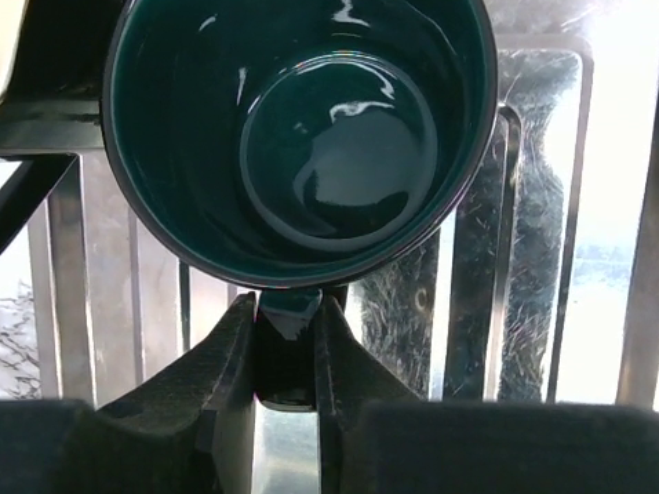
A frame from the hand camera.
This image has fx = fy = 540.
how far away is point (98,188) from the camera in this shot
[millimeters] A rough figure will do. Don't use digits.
two hundred twenty-five millimetres
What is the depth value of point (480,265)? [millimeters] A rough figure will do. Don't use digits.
two hundred eight millimetres
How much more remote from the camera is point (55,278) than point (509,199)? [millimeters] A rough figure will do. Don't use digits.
thirty-four millimetres
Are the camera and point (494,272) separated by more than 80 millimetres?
yes
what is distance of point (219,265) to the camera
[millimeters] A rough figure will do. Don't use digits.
one hundred thirteen millimetres
